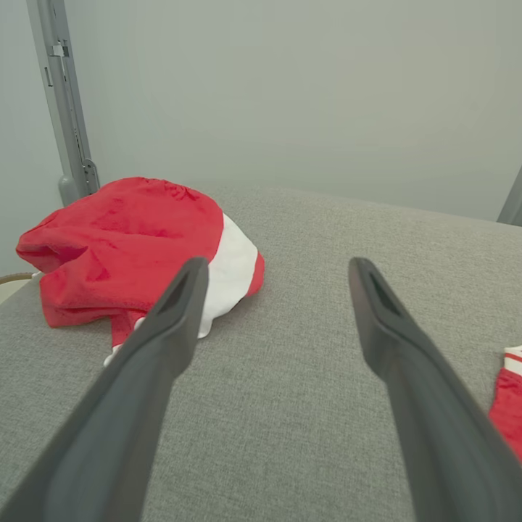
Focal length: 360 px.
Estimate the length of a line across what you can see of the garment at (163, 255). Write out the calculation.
True size ≈ 18.2 cm
Edge pixels: (45, 317), (231, 220)
Size in the image = sqrt((231 - 45)^2 + (317 - 220)^2) = 210 px
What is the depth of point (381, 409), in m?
0.213
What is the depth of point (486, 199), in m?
0.718
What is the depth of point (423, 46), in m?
0.610
